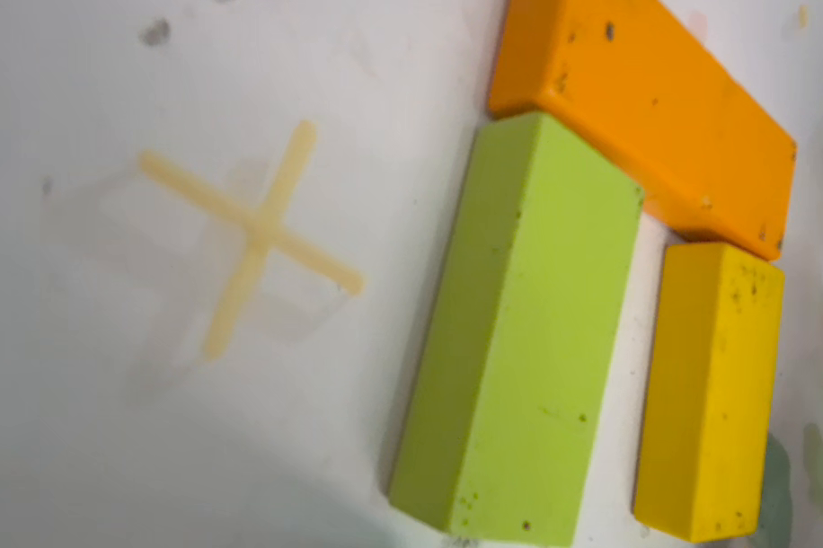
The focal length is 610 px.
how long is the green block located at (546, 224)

6.0 cm

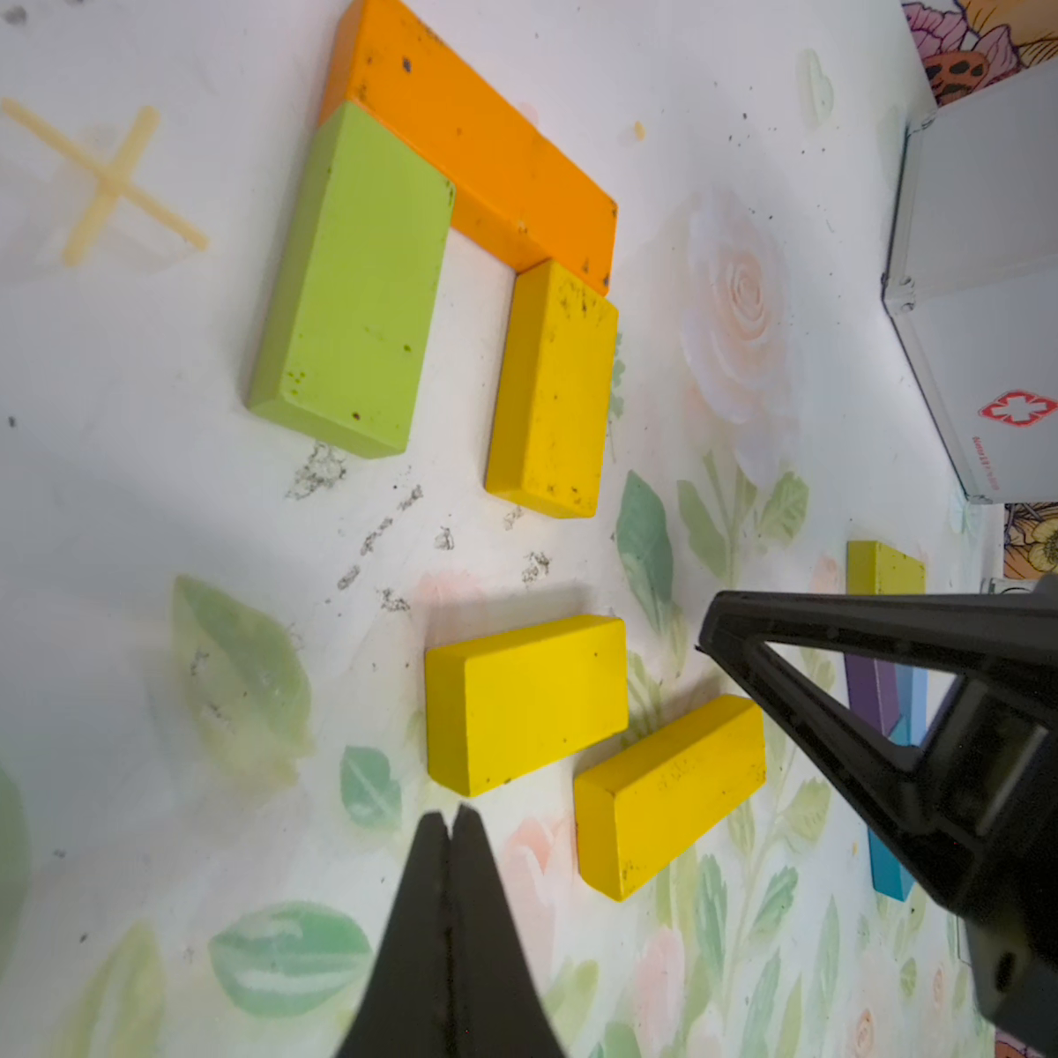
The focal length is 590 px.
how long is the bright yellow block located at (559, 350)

6.1 cm

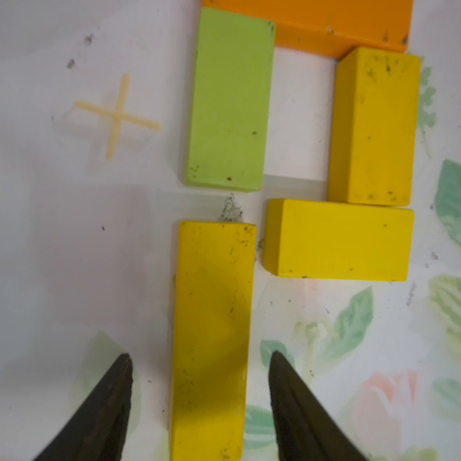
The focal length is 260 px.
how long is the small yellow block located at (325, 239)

6.3 cm

